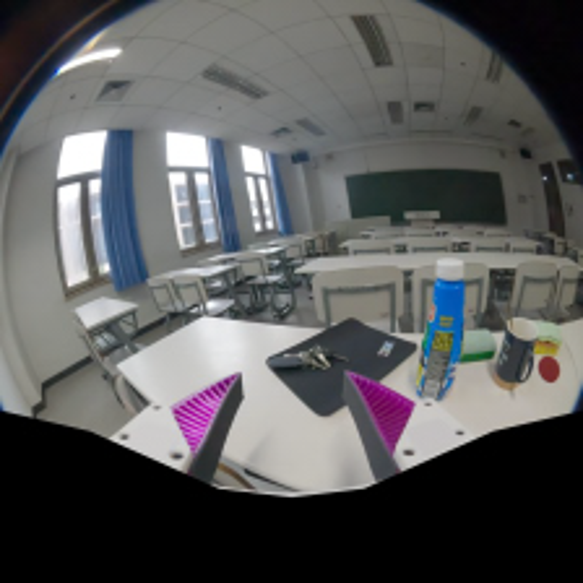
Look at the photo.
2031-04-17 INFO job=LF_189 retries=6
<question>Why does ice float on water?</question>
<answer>Ice floats because it is less dense than liquid water.</answer>
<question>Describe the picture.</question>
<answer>A gripper with two magenta-ribbed fingers faces a white table holding a dark mat, keys, a blue bottle and a cup, in a classroom with rows of desks and a chalkboard.</answer>
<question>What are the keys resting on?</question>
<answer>The keys are resting on a dark flat mat.</answer>
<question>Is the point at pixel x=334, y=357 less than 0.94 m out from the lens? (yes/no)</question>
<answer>yes</answer>
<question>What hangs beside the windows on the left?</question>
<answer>Blue curtains hang beside the windows.</answer>
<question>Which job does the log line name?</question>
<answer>The log line names job LF_189.</answer>
